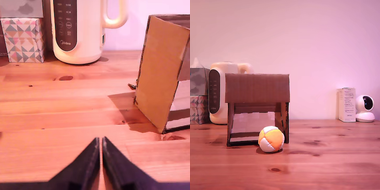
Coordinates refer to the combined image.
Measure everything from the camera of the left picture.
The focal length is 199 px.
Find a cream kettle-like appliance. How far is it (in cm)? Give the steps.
Position in the image: (77, 27)
Endpoints: (52, 27), (119, 27)
Size in pixels = 119 - 52 = 67 px
Real size ≈ 19.1 cm
Depth = focal length * real size / size in pixels = 199 * 19.1 / 67 = 56.7 cm
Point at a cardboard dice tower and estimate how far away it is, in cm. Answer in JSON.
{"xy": [171, 75], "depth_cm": 30.1}
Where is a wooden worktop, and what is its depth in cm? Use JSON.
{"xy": [38, 110], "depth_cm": 39.2}
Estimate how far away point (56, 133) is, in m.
0.339
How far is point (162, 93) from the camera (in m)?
0.328
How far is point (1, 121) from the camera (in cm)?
36.2
